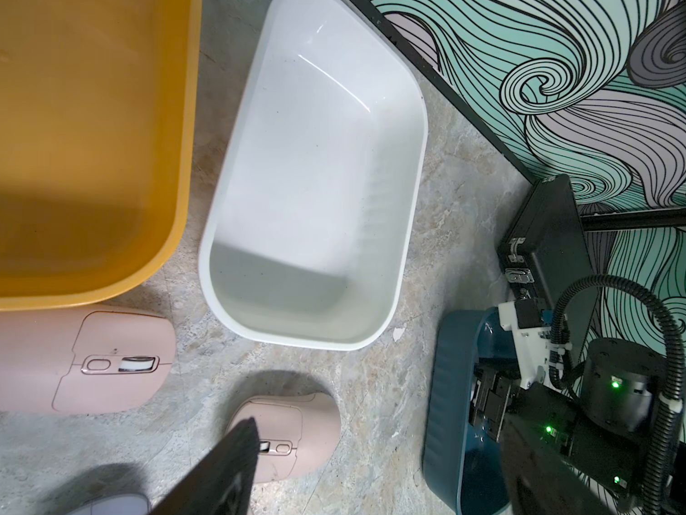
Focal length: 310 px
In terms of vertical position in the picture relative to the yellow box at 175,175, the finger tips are further down.
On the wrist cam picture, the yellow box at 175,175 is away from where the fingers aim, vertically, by 48 millimeters up.
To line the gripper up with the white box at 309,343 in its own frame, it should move 50 millimeters left and 64 millimeters down.
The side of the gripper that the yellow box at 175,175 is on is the left.
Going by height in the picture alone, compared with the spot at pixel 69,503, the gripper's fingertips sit higher.
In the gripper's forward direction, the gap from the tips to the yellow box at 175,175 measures 110 millimeters.
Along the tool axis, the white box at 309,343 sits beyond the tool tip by 107 millimeters.
